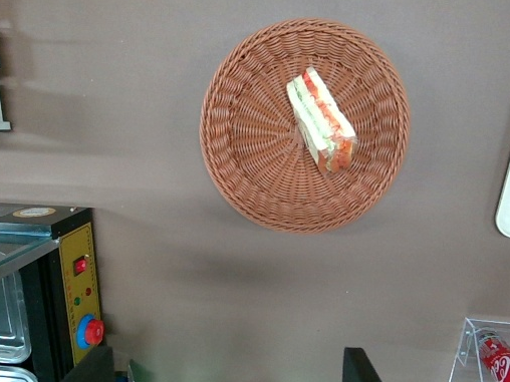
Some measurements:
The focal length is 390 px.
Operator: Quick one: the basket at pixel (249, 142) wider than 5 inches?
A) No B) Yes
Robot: B) Yes
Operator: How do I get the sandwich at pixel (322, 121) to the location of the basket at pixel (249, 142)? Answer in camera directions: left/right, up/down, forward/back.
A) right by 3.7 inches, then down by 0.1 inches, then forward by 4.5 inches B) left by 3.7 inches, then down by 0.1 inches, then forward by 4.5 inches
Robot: B) left by 3.7 inches, then down by 0.1 inches, then forward by 4.5 inches
